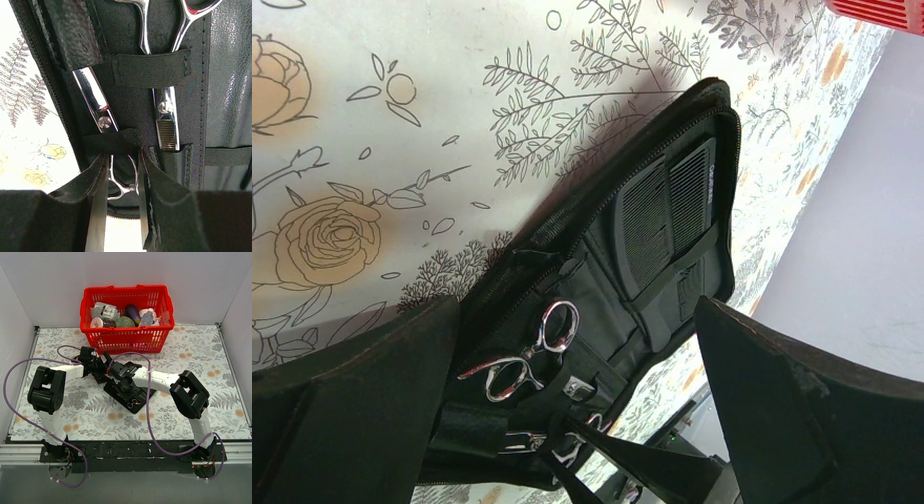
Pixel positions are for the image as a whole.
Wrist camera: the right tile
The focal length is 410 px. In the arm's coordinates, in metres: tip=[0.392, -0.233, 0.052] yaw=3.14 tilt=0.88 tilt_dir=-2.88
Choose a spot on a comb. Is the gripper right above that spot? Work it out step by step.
Comb: pixel (670, 205)
Where the gripper would land: (529, 277)
Offset right in the image ≈ 0.080 m
Offset up in the image ≈ 0.001 m
Image right, in the arm's axes = (cos(yaw), sin(yaw)) = (cos(3.14), sin(3.14)) = (-1.000, 0.002)
Image up, in the arm's axes = (-sin(yaw), cos(yaw)) = (-0.002, -1.000)
Move = offset right × image right + offset up × image up = 0.080 × (-1.000, 0.002) + 0.001 × (-0.002, -1.000) = (-0.080, -0.001) m
Target = tip + move = (0.392, -0.233) + (-0.080, -0.001) = (0.312, -0.234) m
Length of the move = √((-0.080)² + (-0.001)²) = 0.080 m
Lined up (within 0.02 m)? 0.080 ≥ 0.02, so no
